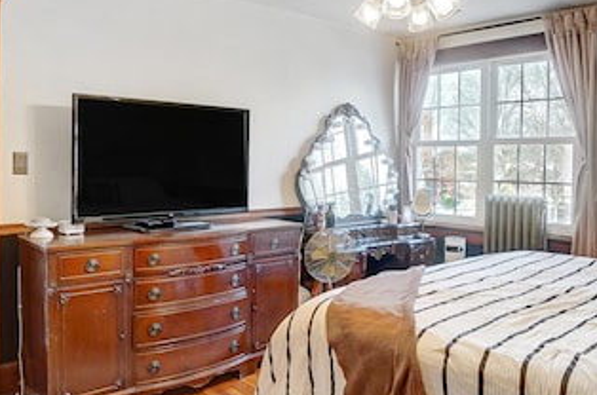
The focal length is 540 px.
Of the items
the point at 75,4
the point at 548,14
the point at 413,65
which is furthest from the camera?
the point at 413,65

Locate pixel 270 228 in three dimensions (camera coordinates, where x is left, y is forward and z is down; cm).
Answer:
(16, 344, 19)

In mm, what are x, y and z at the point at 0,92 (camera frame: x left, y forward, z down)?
(1598, 3022, -575)

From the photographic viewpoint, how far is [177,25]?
11.9 feet

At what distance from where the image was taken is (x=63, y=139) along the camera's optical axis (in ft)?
10.6

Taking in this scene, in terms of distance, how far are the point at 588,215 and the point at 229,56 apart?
9.07 ft

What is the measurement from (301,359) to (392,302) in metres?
0.40

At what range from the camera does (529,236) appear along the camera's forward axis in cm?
392

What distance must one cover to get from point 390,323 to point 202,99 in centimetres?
241

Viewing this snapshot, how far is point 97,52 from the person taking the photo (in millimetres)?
3315

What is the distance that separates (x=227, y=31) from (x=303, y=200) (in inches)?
53.9

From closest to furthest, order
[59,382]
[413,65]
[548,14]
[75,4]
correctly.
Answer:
1. [59,382]
2. [75,4]
3. [548,14]
4. [413,65]

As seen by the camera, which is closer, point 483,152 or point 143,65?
point 143,65

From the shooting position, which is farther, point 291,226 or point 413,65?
point 413,65

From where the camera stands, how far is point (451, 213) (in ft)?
15.3

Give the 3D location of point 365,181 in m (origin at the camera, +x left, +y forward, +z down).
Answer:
(-0.59, 4.63, -0.14)

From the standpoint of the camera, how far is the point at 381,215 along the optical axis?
15.4ft

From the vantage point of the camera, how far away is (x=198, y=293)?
123 inches

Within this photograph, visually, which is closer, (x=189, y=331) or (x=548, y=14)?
(x=189, y=331)

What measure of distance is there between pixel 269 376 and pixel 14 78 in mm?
2158

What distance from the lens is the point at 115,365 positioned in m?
2.89

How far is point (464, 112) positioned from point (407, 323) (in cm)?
316

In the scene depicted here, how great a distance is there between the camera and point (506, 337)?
168 centimetres
